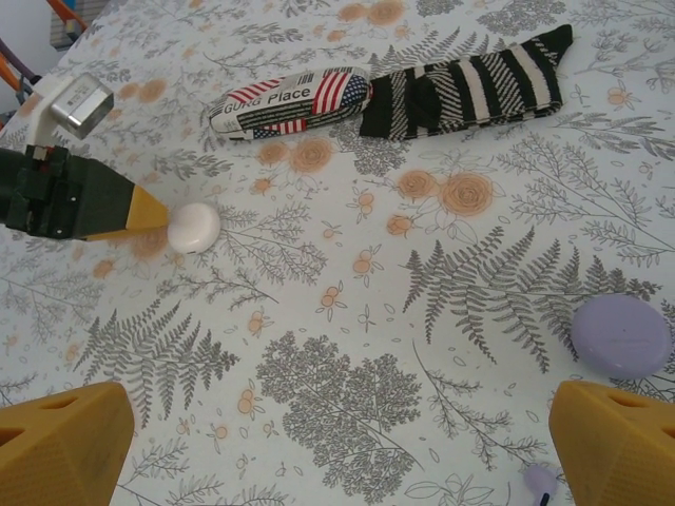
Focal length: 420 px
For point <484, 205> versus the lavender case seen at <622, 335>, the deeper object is point <484, 205>.
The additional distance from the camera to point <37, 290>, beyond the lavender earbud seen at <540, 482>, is seven inches.
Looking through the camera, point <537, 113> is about thirteen inches away.
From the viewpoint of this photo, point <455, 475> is ten inches away.
